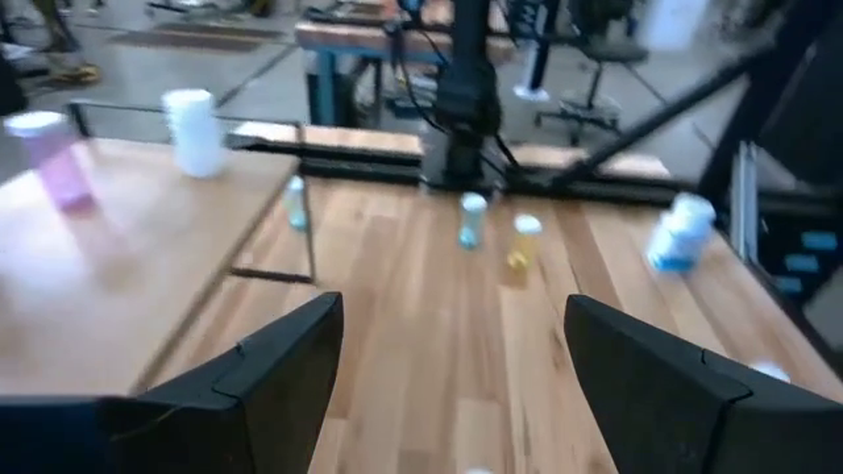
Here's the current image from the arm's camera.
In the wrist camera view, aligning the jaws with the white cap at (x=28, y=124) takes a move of 257 millimeters to the left and 34 millimeters up.
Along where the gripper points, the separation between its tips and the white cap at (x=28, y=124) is 174 millimeters.
